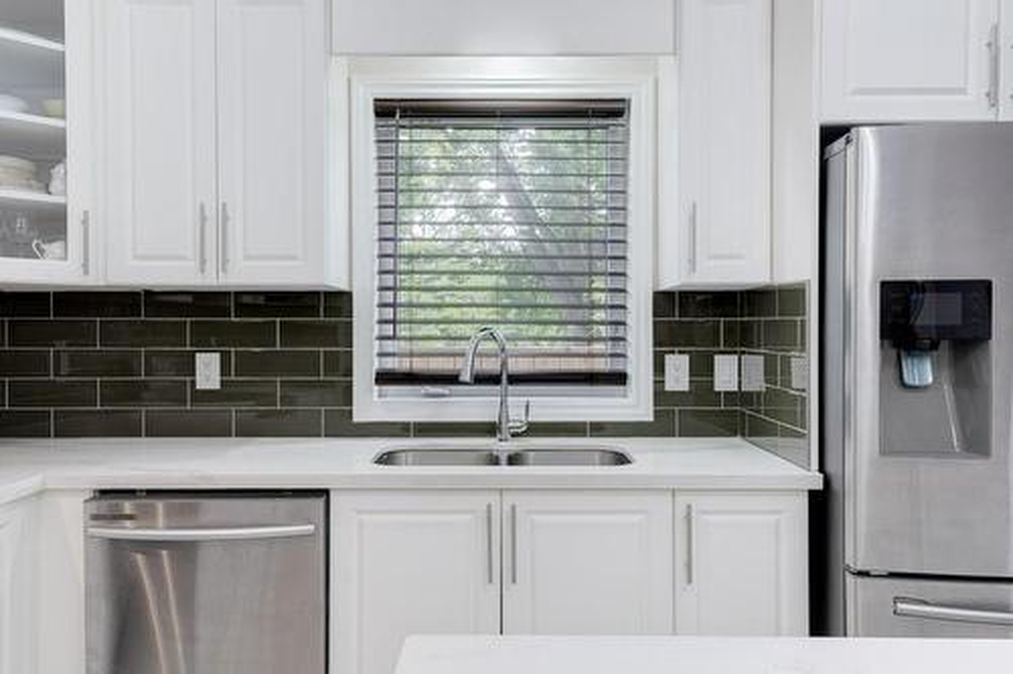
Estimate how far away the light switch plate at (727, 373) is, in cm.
266.4
